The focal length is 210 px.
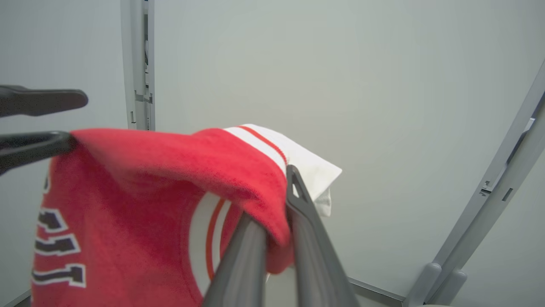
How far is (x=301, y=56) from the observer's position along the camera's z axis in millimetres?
518

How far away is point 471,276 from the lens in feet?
1.780

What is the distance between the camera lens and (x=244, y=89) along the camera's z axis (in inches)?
23.31

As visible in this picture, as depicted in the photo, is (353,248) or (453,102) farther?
(353,248)

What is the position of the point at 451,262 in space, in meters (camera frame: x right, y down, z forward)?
(0.493, 0.301, 0.550)

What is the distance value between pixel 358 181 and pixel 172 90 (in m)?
0.633

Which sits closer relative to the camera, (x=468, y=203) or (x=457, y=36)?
(x=457, y=36)

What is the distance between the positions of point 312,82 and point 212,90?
299mm

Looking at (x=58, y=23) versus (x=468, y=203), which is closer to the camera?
(x=58, y=23)

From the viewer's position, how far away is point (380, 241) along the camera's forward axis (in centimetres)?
60.0

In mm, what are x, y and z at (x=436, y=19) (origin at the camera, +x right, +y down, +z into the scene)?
(342, -278, 415)

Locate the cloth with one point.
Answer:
[170,201]

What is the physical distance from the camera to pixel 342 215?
615 mm

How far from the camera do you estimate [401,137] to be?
50.9 cm

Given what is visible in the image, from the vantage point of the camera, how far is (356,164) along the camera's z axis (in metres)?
0.562

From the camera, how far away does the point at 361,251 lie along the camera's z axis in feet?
2.055

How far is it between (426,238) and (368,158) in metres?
0.276

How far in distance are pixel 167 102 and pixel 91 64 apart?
23.6 cm
